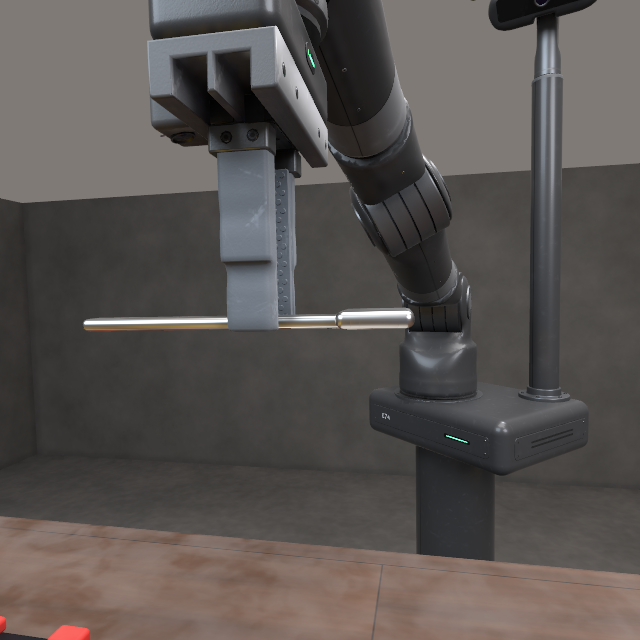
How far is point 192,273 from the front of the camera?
2826mm

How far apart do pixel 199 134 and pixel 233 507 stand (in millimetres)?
2326

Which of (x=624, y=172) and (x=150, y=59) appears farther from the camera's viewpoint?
(x=624, y=172)

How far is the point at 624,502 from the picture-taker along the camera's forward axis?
2279 millimetres

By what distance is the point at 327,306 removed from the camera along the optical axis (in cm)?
267.6

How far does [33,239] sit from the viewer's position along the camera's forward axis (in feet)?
9.933

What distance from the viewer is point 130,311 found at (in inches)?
115.15

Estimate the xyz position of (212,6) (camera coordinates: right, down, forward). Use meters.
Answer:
(-0.036, -0.105, 0.162)

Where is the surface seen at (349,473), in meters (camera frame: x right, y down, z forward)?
(0.164, 0.855, 2.700)

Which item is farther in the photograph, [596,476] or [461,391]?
[596,476]

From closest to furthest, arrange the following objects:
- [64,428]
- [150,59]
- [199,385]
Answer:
[150,59] < [199,385] < [64,428]

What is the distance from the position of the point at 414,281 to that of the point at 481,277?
1912mm

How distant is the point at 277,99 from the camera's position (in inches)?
6.75

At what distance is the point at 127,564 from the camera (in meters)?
0.418

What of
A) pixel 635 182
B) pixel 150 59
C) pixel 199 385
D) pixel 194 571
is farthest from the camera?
pixel 199 385

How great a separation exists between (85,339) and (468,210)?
237.4 centimetres

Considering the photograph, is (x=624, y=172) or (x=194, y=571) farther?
(x=624, y=172)

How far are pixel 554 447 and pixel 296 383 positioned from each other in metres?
2.000

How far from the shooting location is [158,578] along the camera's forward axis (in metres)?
0.397

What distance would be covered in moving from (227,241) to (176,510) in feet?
7.791

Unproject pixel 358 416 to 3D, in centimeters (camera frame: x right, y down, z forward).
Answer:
(21.3, 53.4, 268.3)

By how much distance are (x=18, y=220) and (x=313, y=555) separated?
3.275 metres

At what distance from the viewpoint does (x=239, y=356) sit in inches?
110.31
